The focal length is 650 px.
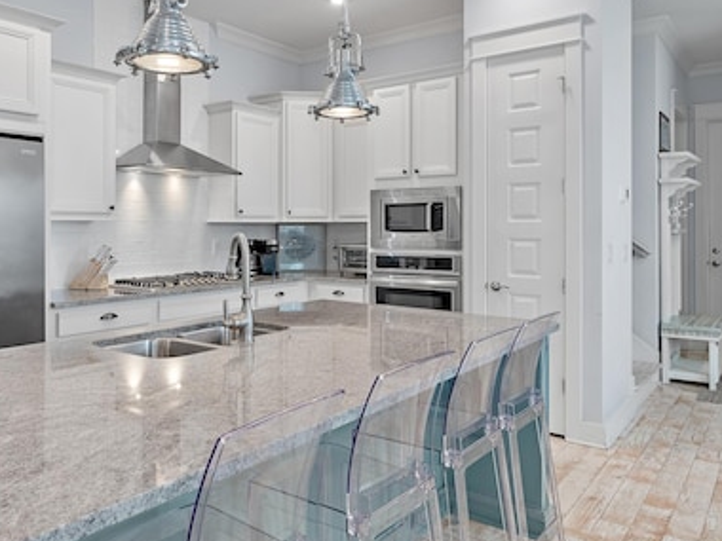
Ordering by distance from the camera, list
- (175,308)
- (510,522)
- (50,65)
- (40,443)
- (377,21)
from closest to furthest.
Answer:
(40,443)
(510,522)
(50,65)
(175,308)
(377,21)

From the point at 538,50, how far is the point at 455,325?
2.07 meters

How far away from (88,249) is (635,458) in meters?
3.54

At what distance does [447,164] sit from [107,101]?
90.0 inches

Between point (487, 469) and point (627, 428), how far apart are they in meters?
1.91

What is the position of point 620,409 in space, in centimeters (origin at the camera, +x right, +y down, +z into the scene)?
(159, 85, 423)

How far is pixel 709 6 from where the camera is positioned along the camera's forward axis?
4.87m

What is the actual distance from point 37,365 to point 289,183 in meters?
3.46

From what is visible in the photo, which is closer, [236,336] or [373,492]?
[373,492]

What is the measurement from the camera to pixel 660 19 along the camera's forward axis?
5.06m

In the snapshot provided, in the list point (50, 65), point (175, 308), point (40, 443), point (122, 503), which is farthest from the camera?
point (175, 308)

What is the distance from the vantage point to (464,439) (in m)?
2.29

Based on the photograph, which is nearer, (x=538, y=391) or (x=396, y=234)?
(x=538, y=391)

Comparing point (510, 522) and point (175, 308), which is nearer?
point (510, 522)

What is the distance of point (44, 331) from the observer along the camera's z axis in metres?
3.22

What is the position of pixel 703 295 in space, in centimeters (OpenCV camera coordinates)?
(347, 23, 695)

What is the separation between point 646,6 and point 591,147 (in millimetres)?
1738

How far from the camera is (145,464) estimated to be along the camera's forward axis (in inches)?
46.9

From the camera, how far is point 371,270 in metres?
4.83

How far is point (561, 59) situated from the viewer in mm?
3868

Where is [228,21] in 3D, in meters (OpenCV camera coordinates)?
(-1.05, -1.97, 4.98)

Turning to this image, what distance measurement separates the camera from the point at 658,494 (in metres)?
3.32

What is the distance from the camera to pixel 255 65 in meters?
5.46
